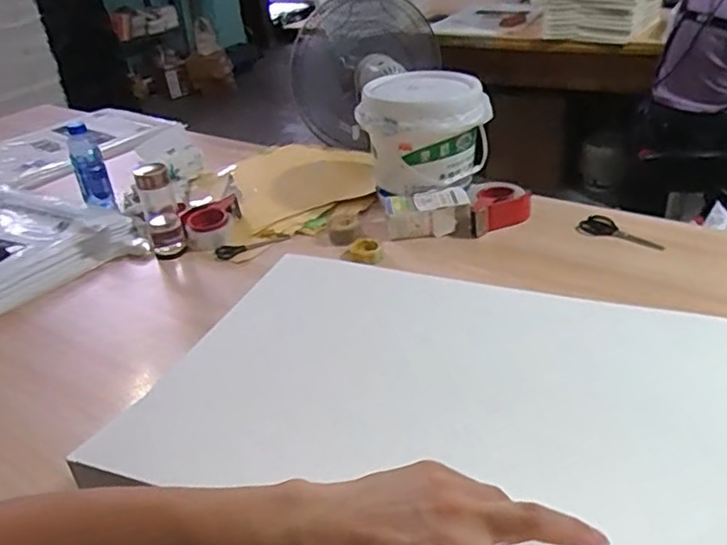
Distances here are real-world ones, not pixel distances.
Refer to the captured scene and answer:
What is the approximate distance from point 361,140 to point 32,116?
3.937 ft

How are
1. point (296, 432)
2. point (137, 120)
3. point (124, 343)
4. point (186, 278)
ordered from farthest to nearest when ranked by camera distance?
point (137, 120) → point (186, 278) → point (124, 343) → point (296, 432)

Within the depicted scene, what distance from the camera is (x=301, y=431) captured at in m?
0.69

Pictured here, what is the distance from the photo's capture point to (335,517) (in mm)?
376

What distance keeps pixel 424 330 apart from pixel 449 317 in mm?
31

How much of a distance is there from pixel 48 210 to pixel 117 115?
82.5 cm

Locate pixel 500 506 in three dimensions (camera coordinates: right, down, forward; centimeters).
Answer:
(8.2, 14.0, 36.9)

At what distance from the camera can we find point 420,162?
128.1 centimetres

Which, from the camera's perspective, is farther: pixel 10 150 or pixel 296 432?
pixel 10 150

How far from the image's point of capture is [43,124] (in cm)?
202.3

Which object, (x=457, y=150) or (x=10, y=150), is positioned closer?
(x=457, y=150)

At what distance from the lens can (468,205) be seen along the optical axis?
1.27m

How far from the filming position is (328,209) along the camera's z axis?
53.71 inches

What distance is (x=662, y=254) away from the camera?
1.15 m

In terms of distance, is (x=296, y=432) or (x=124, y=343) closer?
(x=296, y=432)

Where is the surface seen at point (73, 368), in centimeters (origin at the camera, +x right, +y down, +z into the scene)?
(-48.1, 16.0, 102.5)

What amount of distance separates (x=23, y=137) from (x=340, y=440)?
68.74 inches

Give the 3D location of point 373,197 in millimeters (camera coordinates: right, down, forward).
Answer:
(22, -170, 1392)

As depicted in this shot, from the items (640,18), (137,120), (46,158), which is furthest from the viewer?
(640,18)

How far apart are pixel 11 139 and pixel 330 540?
1986 millimetres

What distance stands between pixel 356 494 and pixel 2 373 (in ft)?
2.86

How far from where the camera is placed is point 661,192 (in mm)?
2088

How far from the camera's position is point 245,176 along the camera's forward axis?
1.56 meters
